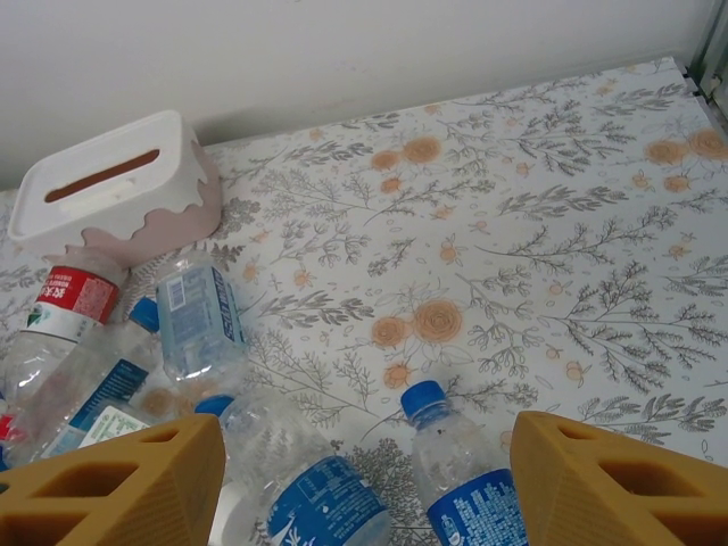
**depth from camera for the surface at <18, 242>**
17 in.

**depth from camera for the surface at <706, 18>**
18 in.

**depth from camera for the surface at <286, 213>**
19 in.

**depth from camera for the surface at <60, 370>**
15 in.

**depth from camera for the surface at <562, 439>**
3 in.

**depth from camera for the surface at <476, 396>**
13 in.

